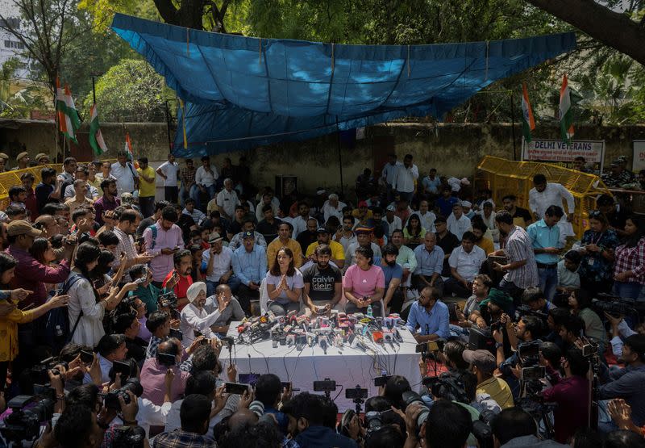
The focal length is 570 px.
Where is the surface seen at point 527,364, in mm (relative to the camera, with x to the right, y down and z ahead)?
(1517, 1037, 4203)

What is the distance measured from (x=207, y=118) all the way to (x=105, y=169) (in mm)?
1946

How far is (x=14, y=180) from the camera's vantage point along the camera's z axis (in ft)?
31.5

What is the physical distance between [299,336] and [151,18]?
22.9 meters

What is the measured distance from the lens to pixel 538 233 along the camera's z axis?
23.7 ft

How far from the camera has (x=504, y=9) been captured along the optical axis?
43.9 ft

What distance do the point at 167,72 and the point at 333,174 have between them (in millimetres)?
5280

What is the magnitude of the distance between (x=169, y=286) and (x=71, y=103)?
16.8 ft

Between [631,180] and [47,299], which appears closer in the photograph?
[47,299]

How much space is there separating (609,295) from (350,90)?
13.9ft

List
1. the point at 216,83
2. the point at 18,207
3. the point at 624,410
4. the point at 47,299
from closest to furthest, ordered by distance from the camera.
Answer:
the point at 624,410 → the point at 47,299 → the point at 18,207 → the point at 216,83

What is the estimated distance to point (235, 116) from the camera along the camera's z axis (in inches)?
396

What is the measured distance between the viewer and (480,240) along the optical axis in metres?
8.00

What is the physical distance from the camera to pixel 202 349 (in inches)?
171

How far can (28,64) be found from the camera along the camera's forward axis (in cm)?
3130

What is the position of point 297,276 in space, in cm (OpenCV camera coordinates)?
(-28, 61, 657)

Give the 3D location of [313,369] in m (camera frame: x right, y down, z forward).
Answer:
(-0.08, 1.29, 5.05)

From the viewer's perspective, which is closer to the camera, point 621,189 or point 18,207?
point 18,207

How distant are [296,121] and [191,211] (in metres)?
2.59

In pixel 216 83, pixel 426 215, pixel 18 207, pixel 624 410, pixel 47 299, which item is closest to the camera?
pixel 624 410

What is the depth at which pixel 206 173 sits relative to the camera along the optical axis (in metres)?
10.9

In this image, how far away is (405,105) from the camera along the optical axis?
961 cm

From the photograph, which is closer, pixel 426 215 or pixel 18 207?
pixel 18 207
